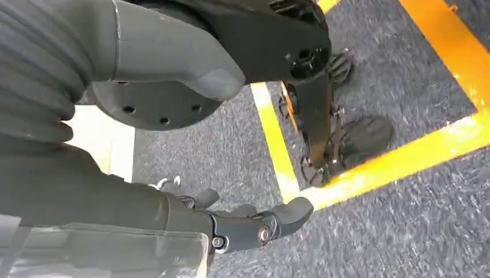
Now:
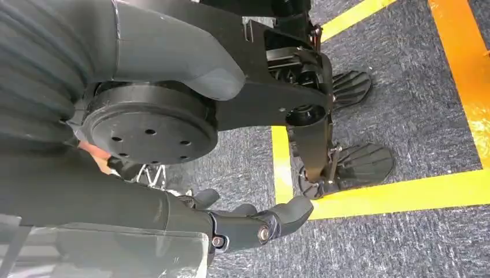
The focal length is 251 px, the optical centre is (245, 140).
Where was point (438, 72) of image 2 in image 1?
[411, 36]
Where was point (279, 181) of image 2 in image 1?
[282, 178]
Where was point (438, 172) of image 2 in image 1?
[437, 126]
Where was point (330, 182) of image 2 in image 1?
[334, 161]
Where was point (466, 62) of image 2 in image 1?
[433, 22]
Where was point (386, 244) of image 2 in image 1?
[406, 210]
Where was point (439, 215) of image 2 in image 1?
[450, 167]
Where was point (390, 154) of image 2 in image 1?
[386, 122]
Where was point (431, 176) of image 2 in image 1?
[431, 132]
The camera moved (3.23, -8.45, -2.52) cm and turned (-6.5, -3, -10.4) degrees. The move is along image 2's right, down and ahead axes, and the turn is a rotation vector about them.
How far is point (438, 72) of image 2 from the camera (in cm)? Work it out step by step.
Match in image 1: (411, 36)
Lens distortion: small
With the camera's turn undone = (411, 36) rotated by (6.5, 3, 10.4) degrees = (460, 33)
Parallax in y = 33 − 72 = -39 px
Pixels from centre = 33 − 140 = -107 px
Depth = (focal length × move down − pixels from centre × move ahead) / parallax = (251 × (-8.45) − (-107) × (-2.52)) / (-39) = (-2120.95 − 269.64) / (-39) = -2390.59 / (-39) = 61.3 cm
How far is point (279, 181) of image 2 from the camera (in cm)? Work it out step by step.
Match in image 1: (282, 178)
Lens distortion: small
With the camera's turn undone = (282, 178) rotated by (6.5, 3, 10.4) degrees = (290, 157)
Parallax in y = 157 − 181 = -24 px
Pixels from centre = 157 − 140 = 17 px
Depth = (focal length × move down − pixels from centre × move ahead) / parallax = (251 × (-8.45) − 17 × (-2.52)) / (-24) = (-2120.95 − (-42.84)) / (-24) = -2078.11 / (-24) = 86.6 cm
